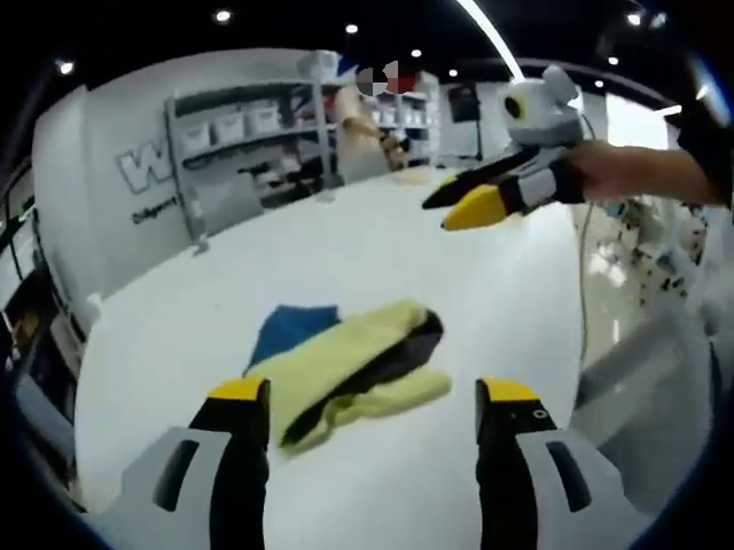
Q1. Is the separation between the surface at (497, 257) and the camera under 700 mm? True or false?
A1. true

Q2. Is the separation between the surface at (340, 273) and the camera under 1000 mm? True or false?
A2. true

Q3. Is the separation between the surface at (541, 386) and the camera under 100 mm? True or false?
A3. false

Q4. Is the separation between the surface at (414, 479) and the camera under 400 mm? True or false?
A4. true

Q5. Is the separation between the surface at (536, 227) and the camera under 1000 mm? True or false?
A5. true

Q6. Is the separation between the surface at (423, 197) and the camera under 1400 mm? True or false?
A6. true

Q7. How far off is the surface at (414, 479) from the surface at (541, 386), in millimetres? No need to be exact. Just the number.
A7. 182

